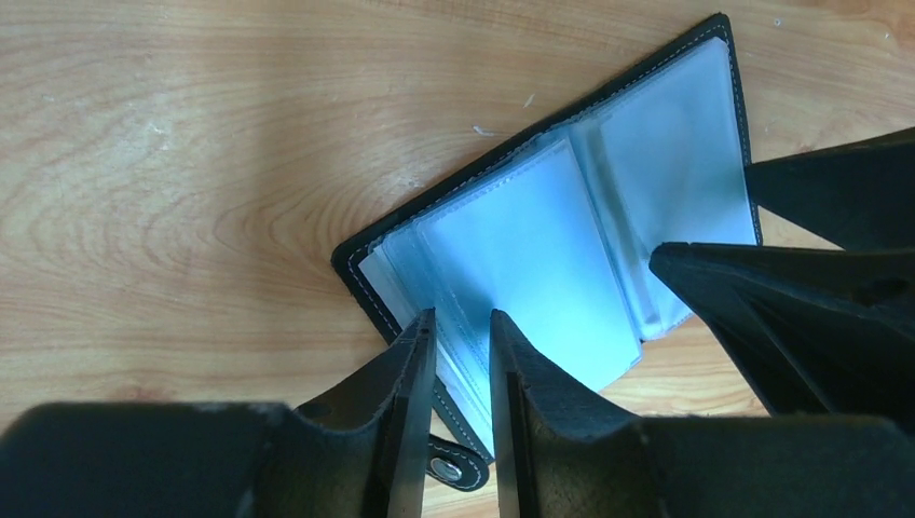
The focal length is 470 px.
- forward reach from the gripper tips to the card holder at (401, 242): 0.010 m
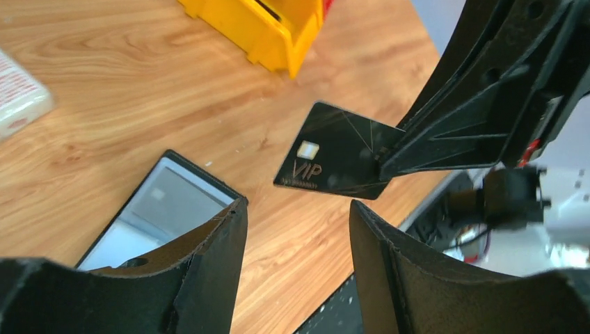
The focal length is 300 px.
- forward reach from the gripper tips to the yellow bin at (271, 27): 0.251 m
